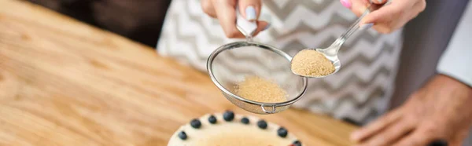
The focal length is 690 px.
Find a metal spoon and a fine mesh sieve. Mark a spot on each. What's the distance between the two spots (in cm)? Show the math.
Metal spoon: at (339, 43), depth ≈ 75.5 cm
Fine mesh sieve: at (256, 65), depth ≈ 80.7 cm
Gap in the image plane ≈ 9.2 cm
Depth gap = 80.7 - 75.5 = 5.2 cm
Straight-line distance = sqrt(gap in the image plane^2 + depth gap^2) = sqrt(9.2^2 + 5.2^2) = 10.6 cm
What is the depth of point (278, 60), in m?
0.804
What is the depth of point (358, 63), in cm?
93.5
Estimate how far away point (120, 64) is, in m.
0.902
